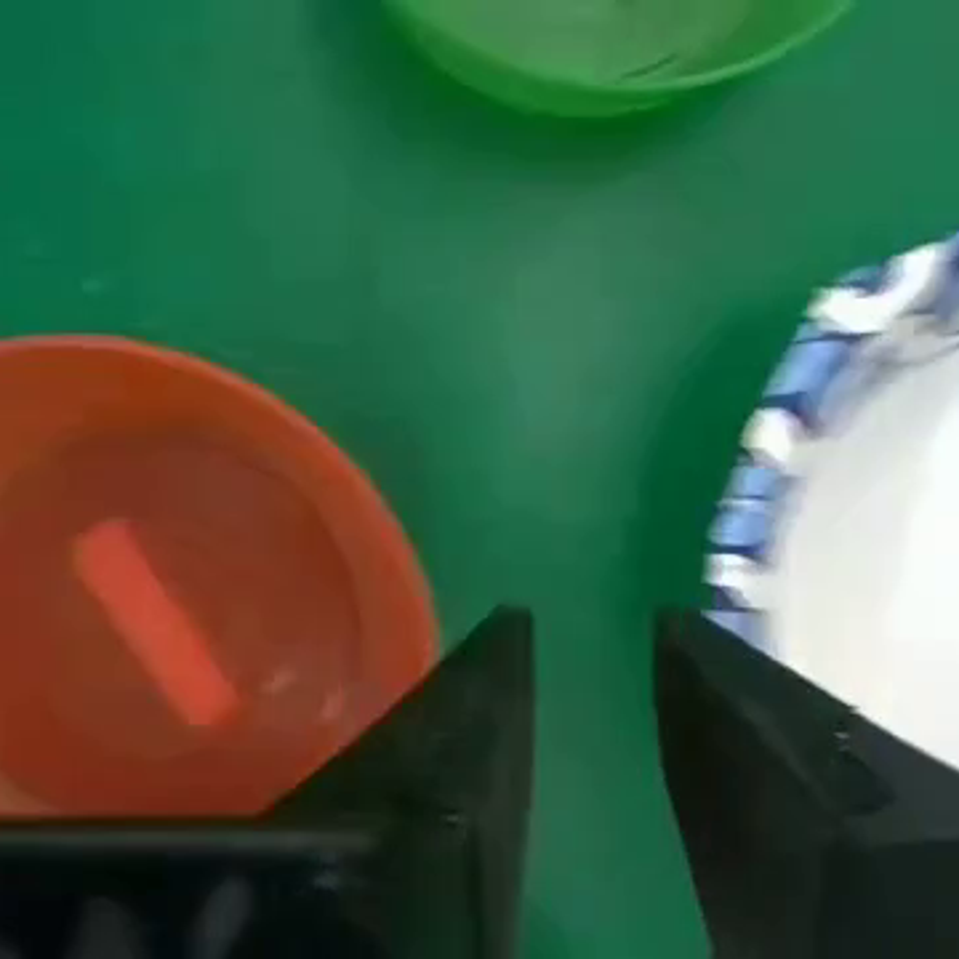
Give the fingertip-relative position of the green bowl @ (552,38), gripper frame. Answer in cm.
=> left by 0.2 cm / up by 8.5 cm / forward by 12.3 cm
